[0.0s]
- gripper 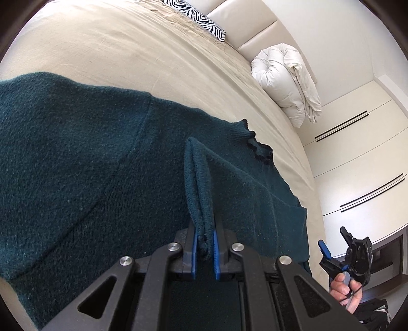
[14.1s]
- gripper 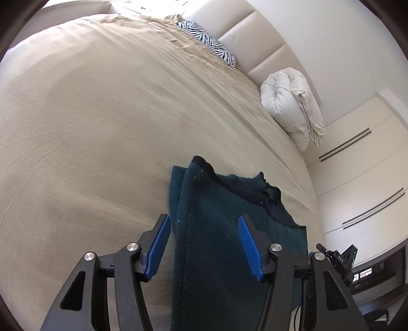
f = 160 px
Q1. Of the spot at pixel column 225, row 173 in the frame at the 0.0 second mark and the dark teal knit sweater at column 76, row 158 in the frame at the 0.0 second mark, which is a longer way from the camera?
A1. the spot at pixel column 225, row 173 in the frame at the 0.0 second mark

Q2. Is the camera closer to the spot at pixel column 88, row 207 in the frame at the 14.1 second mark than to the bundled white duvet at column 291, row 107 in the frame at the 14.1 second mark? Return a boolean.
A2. true

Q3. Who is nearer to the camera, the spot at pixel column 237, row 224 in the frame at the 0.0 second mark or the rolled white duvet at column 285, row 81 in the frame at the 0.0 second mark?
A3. the spot at pixel column 237, row 224 in the frame at the 0.0 second mark

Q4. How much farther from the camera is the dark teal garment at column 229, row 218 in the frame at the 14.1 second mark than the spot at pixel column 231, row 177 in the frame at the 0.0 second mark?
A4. 2.8 cm

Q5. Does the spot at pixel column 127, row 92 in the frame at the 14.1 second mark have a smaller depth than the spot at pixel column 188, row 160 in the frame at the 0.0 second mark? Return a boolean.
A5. false

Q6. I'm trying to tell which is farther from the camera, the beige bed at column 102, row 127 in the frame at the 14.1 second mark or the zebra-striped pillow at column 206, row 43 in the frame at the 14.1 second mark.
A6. the zebra-striped pillow

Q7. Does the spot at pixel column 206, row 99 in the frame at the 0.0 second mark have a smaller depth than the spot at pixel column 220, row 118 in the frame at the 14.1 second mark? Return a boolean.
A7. true

